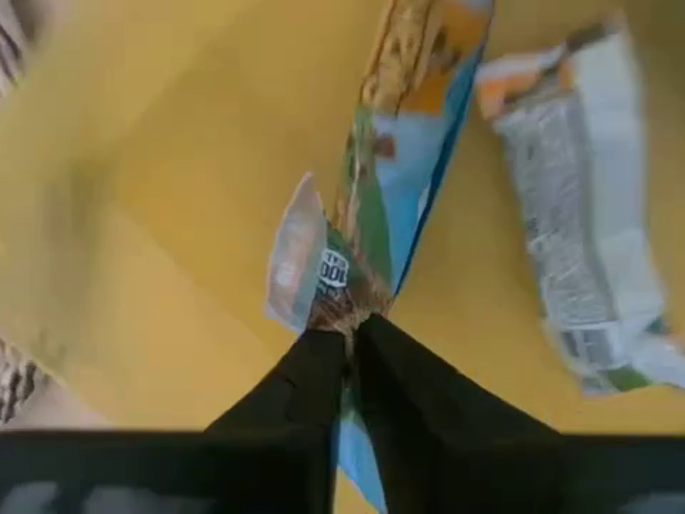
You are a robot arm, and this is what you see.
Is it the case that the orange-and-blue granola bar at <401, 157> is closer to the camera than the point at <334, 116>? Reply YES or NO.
YES.

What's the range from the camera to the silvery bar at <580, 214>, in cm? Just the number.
14.1

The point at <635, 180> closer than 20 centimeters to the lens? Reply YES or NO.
YES.

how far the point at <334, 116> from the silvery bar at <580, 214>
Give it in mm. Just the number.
80

